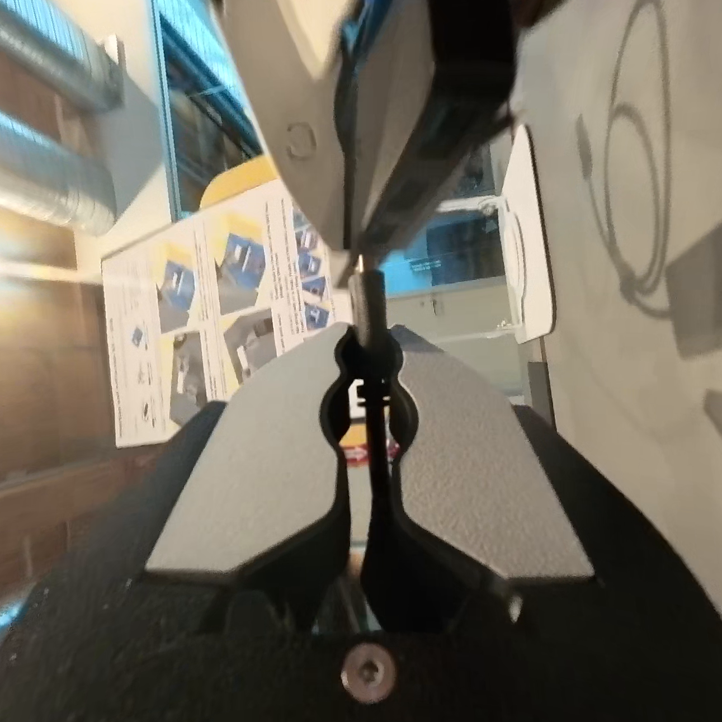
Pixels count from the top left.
i need the depth for the usb plug located at x=367, y=296
Answer in centimetres.
=> 11.3 cm.
Compared to point x=505, y=467, how much farther from the lens is point x=359, y=430? Answer in centimetres.
=> 38.0 cm.
Find the depth of point x=98, y=196. Answer in centimetres.
=> 284.3 cm.
dist point x=14, y=485 to the usb plug located at x=367, y=296? Answer in centimetres.
=> 289.1 cm.
Point x=429, y=417 nearer to the lens than point x=14, y=485? Answer yes or no.
=> Yes.
Distance of point x=538, y=8 from the lens? Answer in centimetres.
=> 7.3 cm.
Camera-to-point x=19, y=160 range? Answer in centimetres.
=> 233.4 cm.
